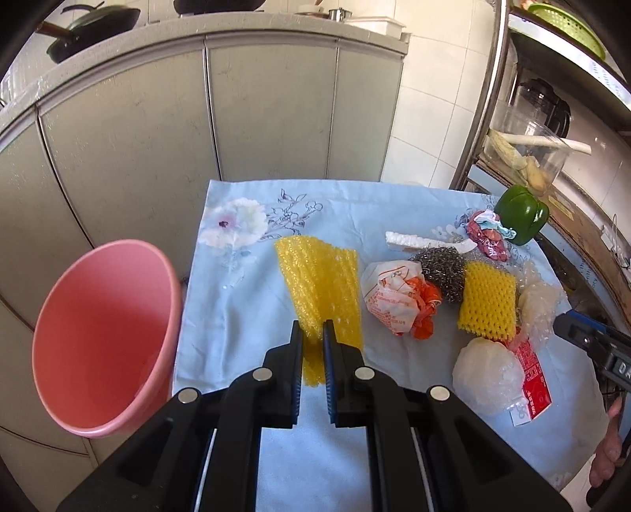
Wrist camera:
- How far from the camera would you say the blue cloth at <236, 315> is, in m?
- It's roughly 0.191 m from the lens.
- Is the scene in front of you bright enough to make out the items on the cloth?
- Yes, the scene is well lit and the items on the cloth are easy to make out.
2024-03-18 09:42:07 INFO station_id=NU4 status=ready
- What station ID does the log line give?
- The station ID in the log line is NU4.
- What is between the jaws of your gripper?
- A piece of yellow, bumpy, mesh-like material is between the jaws.
- what depth is the orange-white wrapper at <394, 299> at
In m, please.
- I'd estimate 0.168 m.
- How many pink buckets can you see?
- Just one
- I'm trying to tell which is farther from the camera, the white foam strip at <426, 241> or the steel scourer at <441, 271>.
- The white foam strip, it's more distant.
